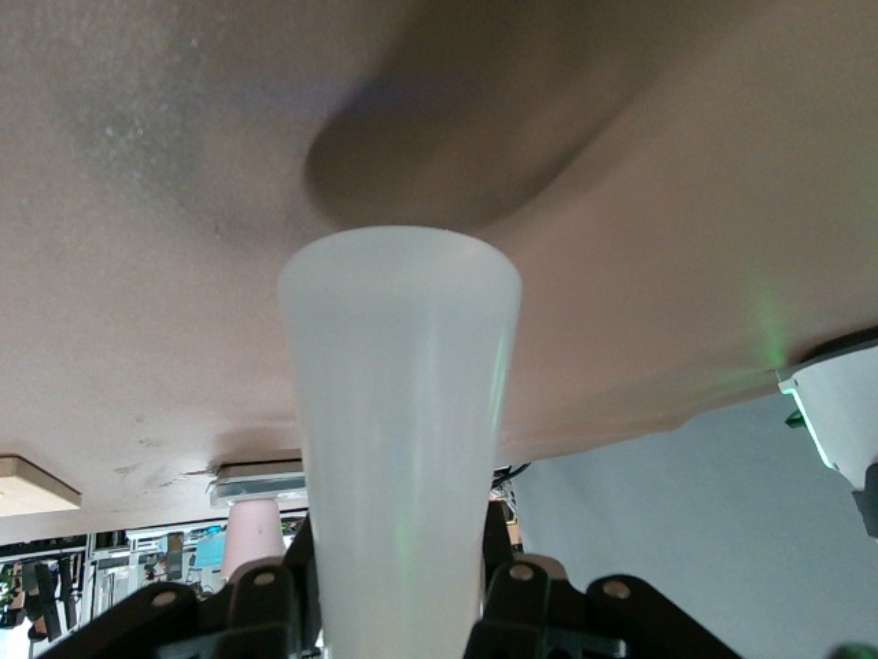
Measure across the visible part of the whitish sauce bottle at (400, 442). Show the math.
Physical size ≈ 4.9 cm
Edge pixels: (302, 442), (497, 442)
Size in pixels = 497 - 302 = 195 px
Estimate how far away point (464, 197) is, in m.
0.160
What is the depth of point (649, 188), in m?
0.170
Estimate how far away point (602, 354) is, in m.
0.369
